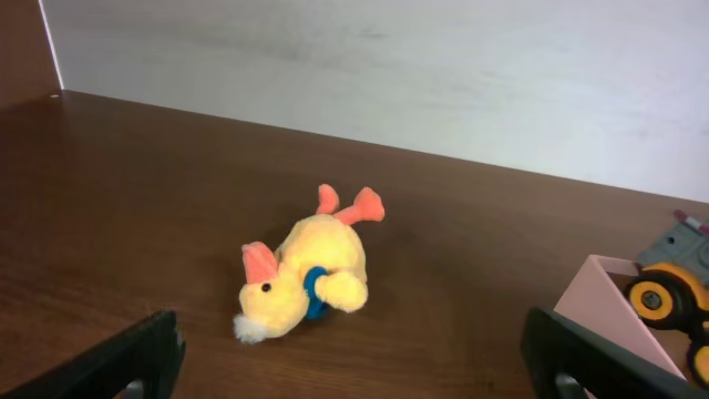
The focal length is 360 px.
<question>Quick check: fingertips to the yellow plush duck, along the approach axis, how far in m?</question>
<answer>0.145</answer>
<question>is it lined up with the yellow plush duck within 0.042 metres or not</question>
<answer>no</answer>
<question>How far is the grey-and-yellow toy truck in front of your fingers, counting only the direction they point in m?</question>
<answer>0.109</answer>
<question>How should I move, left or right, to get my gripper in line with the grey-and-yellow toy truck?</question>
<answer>right</answer>
